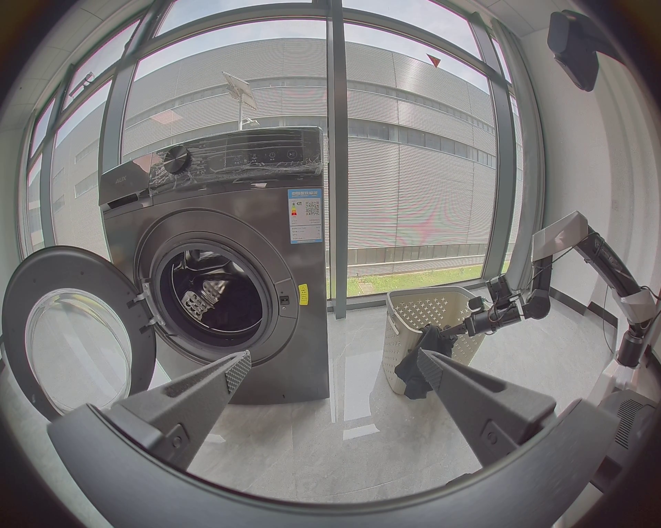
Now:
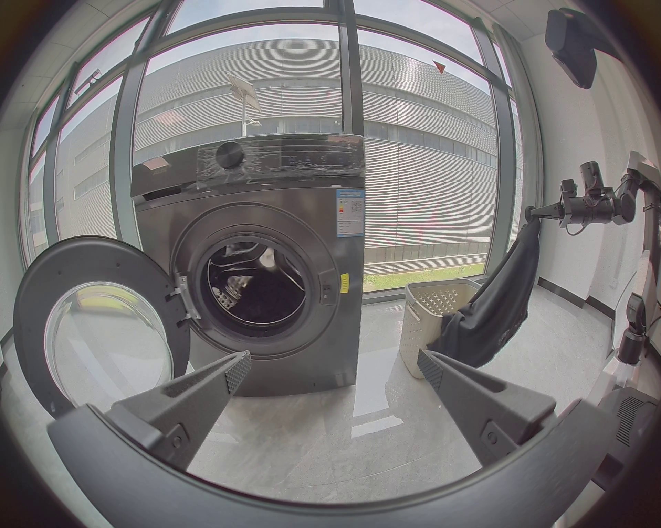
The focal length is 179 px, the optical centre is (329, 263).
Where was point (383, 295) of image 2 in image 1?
[370, 300]
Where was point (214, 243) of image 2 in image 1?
[169, 251]
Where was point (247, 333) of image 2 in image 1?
[211, 341]
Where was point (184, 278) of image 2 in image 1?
[147, 285]
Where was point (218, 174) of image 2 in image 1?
[167, 181]
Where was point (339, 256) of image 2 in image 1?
[295, 264]
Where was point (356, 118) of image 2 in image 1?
[339, 116]
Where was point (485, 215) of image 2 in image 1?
[482, 216]
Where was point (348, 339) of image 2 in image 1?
[315, 353]
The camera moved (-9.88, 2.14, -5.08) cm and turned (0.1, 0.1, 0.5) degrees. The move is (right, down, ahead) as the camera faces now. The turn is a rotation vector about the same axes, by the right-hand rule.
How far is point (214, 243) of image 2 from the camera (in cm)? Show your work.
Match in image 1: (169, 251)
Lens distortion: too large to triangulate
Depth: about 37.8 cm
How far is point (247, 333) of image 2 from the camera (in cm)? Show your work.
Match in image 1: (211, 341)
Lens distortion: too large to triangulate
Depth: about 49.3 cm
